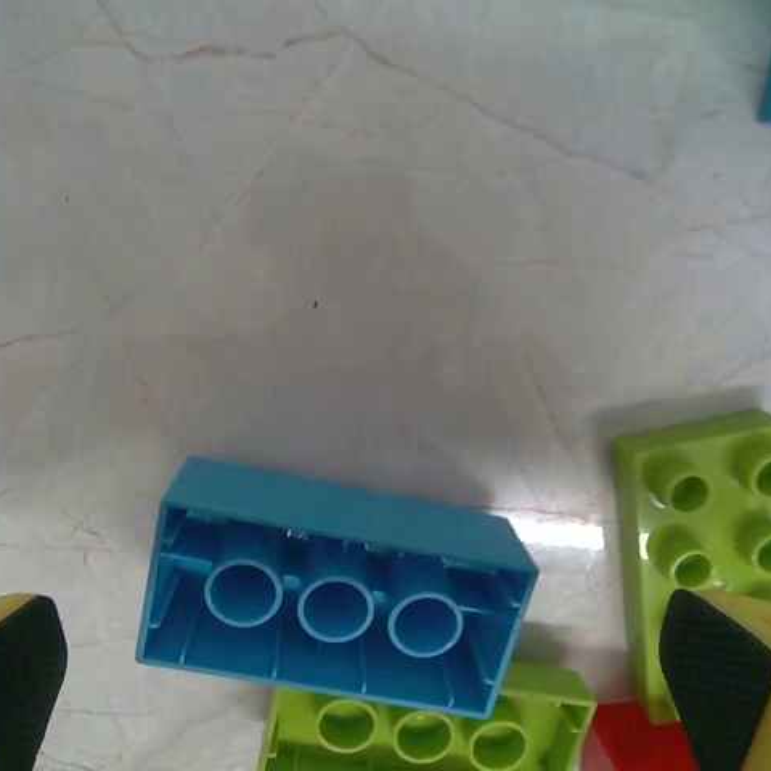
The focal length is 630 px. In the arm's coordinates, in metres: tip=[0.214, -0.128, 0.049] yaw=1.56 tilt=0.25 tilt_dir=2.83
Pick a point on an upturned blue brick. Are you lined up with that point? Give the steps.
Upturned blue brick: at (334, 587)
Where the gripper would land: (354, 574)
Gap right in the image ~ -0.003 m
Gap up in the image ~ -0.006 m
Image right, in the arm's axes = (cos(yaw), sin(yaw)) = (cos(1.56), sin(1.56)) = (0.011, 1.000)
Image up, in the arm's axes = (-sin(yaw), cos(yaw)) = (-1.000, 0.011)
Move = gap right * image right + gap up * image up = -0.003 * (0.011, 1.000) + (-0.006) * (-1.000, 0.011) = (0.006, -0.003) m
Goal = tip + move = (0.214, -0.128) + (0.006, -0.003) = (0.220, -0.131) m
Distance to move = sqrt(0.006**2 + (-0.003)**2) = 0.007 m
Lined up (within 0.02 m)? 0.007 < 0.02, so yes
